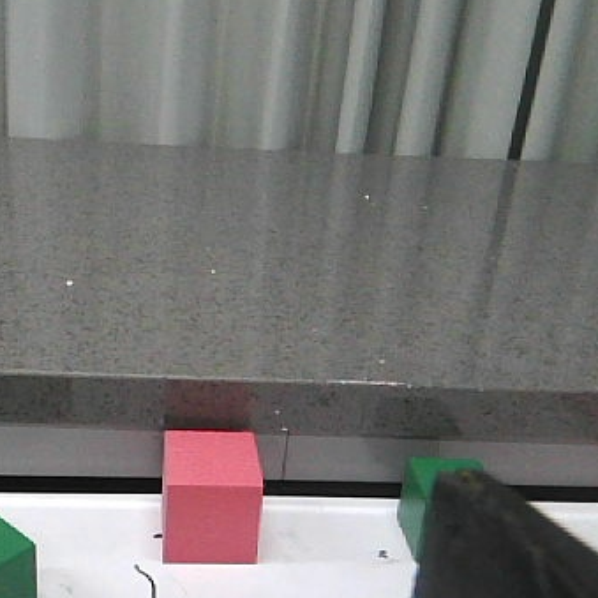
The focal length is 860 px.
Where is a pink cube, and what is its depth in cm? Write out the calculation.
Location: (212, 468)
Edges: (212, 431), (212, 561)
Span in pixels = 561 - 431 = 130 px
Physical span ≈ 8.2 cm
Depth = focal length * physical span / span in pixels = 860 * 8.2 / 130 = 54.2 cm
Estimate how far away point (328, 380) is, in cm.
57.5
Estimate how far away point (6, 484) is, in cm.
60.8
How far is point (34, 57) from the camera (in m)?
1.09
